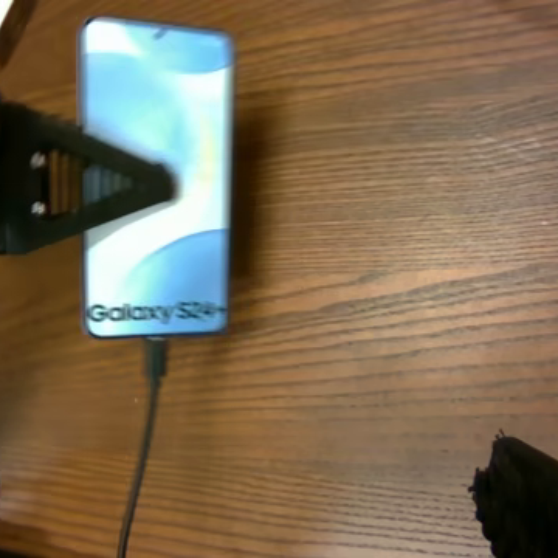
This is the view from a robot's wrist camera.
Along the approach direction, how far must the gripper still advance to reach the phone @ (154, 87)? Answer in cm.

18.9

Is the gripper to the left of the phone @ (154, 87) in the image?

no

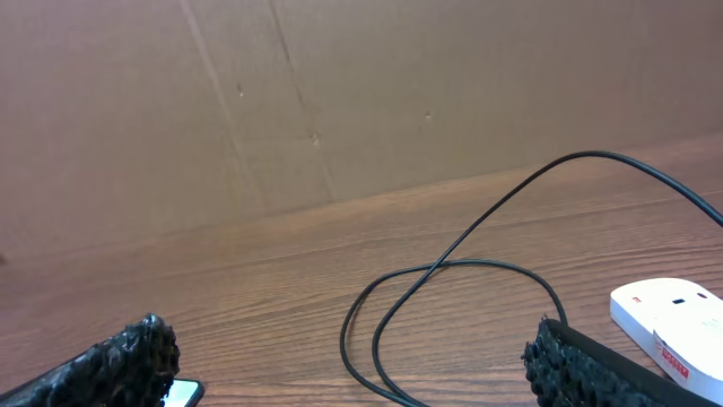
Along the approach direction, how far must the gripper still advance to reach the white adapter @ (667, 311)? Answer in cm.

13.4

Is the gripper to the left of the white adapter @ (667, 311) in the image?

yes

